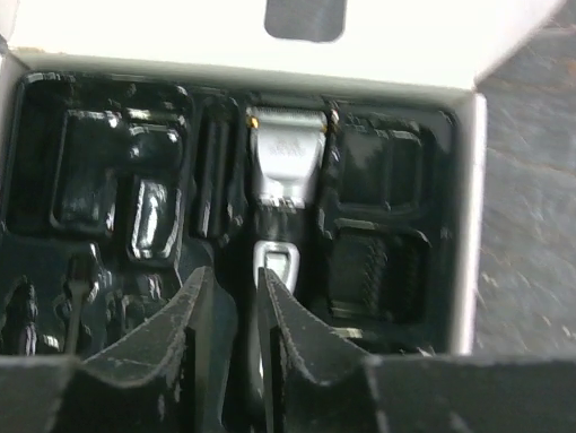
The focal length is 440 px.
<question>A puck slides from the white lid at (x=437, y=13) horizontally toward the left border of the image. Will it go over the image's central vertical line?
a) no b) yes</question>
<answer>b</answer>
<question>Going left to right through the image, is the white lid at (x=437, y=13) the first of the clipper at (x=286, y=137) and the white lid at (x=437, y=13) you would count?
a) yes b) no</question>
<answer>b</answer>
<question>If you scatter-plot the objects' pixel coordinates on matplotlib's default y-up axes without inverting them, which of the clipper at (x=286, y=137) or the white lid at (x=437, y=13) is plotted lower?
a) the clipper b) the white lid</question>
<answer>b</answer>
